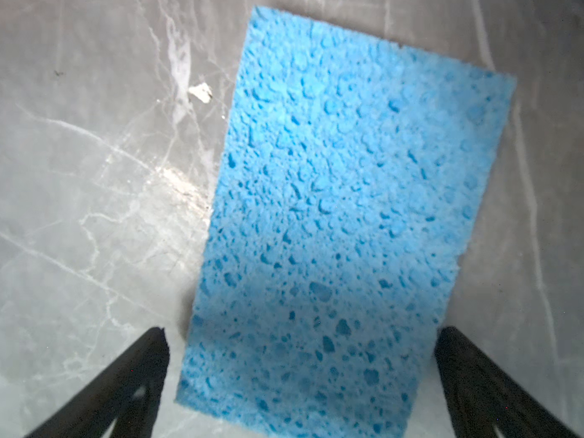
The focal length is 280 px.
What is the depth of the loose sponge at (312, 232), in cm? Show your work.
Real size: about 7.4 cm
Endpoints: (213, 205), (457, 273)
Size in the image = sqrt((457 - 213)^2 + (273 - 205)^2) = 253 px
Depth = focal length * real size / size in the image = 280 * 7.4 / 253 = 8.2 cm
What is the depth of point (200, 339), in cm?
9.0
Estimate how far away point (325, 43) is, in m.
0.078
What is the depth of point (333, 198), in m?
0.082
